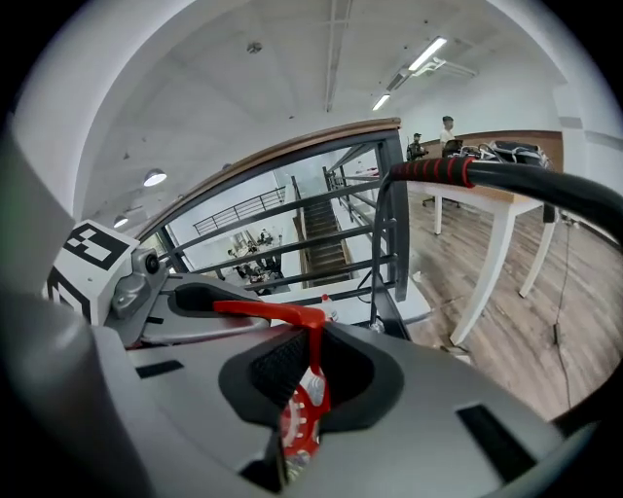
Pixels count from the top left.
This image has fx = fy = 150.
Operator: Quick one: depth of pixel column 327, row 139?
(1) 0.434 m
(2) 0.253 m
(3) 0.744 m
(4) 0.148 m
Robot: (1) 0.434 m
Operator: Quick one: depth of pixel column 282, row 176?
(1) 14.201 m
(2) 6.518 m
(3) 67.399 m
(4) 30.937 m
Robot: (2) 6.518 m
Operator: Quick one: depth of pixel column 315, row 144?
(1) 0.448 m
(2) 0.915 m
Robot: (1) 0.448 m
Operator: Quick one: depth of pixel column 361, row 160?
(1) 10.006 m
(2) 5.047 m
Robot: (2) 5.047 m
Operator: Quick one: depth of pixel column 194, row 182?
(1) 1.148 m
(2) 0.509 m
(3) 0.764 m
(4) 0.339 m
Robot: (2) 0.509 m
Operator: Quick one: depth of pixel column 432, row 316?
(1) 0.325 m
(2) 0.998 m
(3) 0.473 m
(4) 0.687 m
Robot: (4) 0.687 m
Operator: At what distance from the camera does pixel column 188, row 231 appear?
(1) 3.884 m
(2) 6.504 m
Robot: (2) 6.504 m
